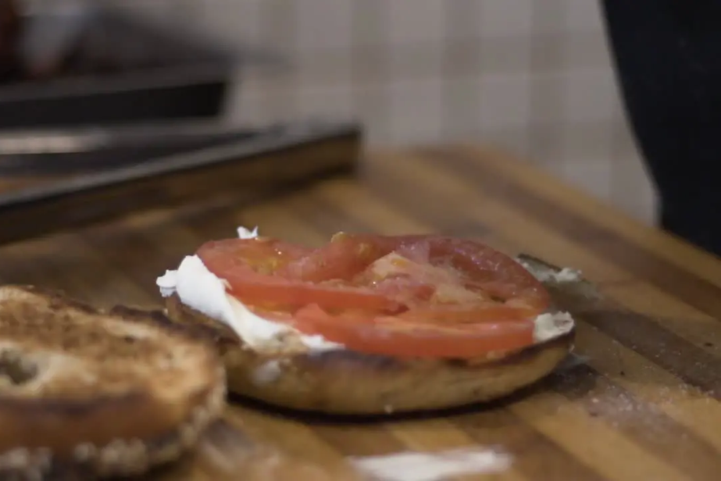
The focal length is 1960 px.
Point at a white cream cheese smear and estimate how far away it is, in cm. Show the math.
Position in the image: (228, 306)
Edge pixels: (168, 270), (342, 347)
Size in the image = √((342 − 168)² + (347 − 270)²) = 190 px
Physical size ≈ 5.1 cm
Depth = focal length × physical size ÷ size in the image = 1960 × 5.1 ÷ 190 = 52.6 cm
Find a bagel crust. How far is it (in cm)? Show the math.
Position in the image: (368, 373)
Edge pixels: (170, 318), (543, 376)
Size in the image = √((543 − 170)² + (376 − 318)²) = 377 px
Physical size ≈ 9.8 cm
Depth = focal length × physical size ÷ size in the image = 1960 × 9.8 ÷ 377 = 50.9 cm
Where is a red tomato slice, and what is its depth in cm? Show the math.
Position in the image: (388, 292)
Edge pixels: (206, 264), (542, 310)
Size in the image = √((542 − 206)² + (310 − 264)²) = 339 px
Physical size ≈ 9.1 cm
Depth = focal length × physical size ÷ size in the image = 1960 × 9.1 ÷ 339 = 52.6 cm
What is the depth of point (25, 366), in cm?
48.1
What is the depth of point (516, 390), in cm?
52.4
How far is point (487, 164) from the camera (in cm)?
76.9
